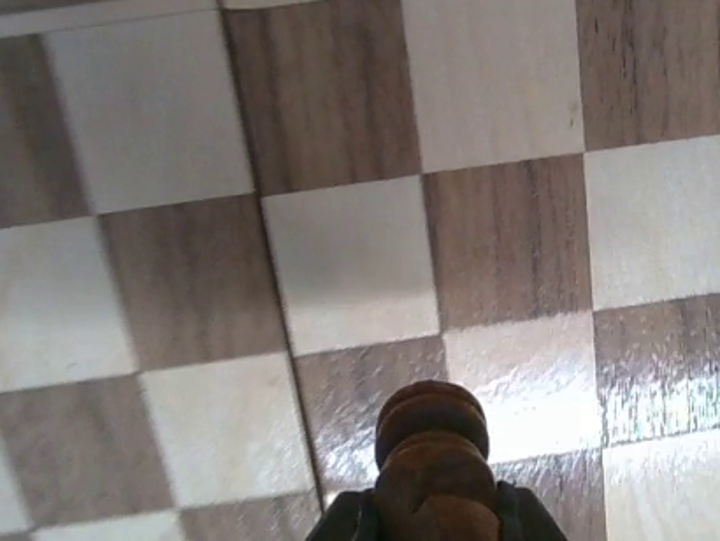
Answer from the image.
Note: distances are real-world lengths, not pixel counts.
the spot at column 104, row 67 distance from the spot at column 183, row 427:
6.7 centimeters
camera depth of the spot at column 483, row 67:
11.7 centimeters
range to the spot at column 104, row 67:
11.9 centimeters
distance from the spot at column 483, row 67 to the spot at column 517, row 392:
6.2 centimeters
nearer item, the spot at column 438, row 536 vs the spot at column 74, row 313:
the spot at column 438, row 536
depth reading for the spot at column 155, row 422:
13.7 centimeters
